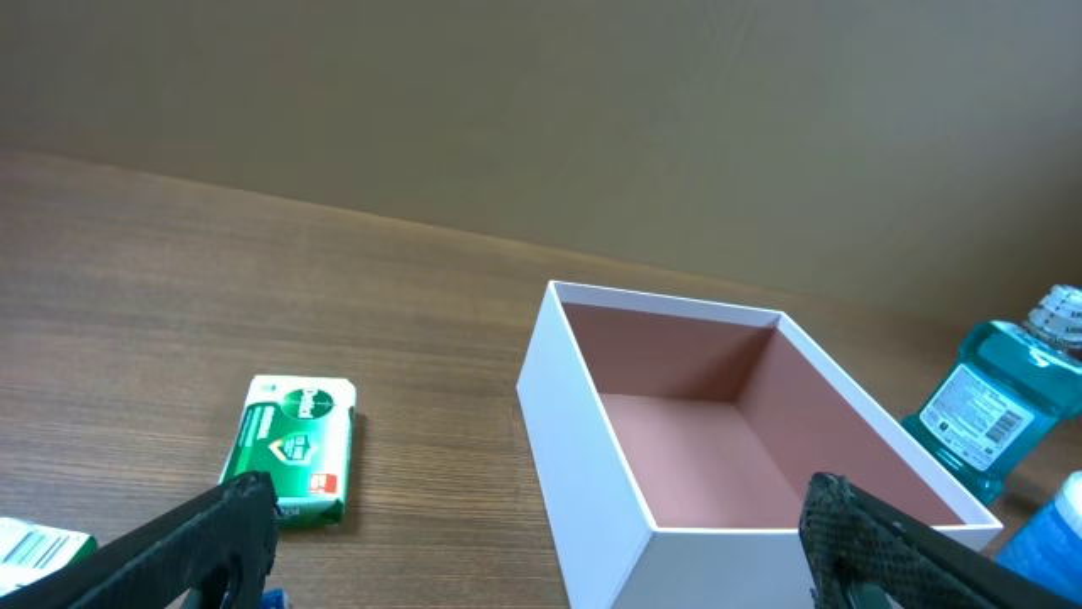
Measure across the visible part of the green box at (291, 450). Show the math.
Actual size ≈ 5.5 cm
Edges: (234, 444), (348, 456)
Size in the image = sqrt((348 - 234)^2 + (456 - 444)^2) = 115 px
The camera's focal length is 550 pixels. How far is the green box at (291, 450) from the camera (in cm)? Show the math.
Depth = focal length * actual size / size in the image = 550 * 5.5 / 115 = 26.3 cm
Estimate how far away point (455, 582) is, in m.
0.264
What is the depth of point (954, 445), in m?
0.409
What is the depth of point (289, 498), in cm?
25.1
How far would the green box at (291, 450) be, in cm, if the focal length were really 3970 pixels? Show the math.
Depth = focal length * actual size / size in the image = 3970 * 5.5 / 115 = 189.9 cm
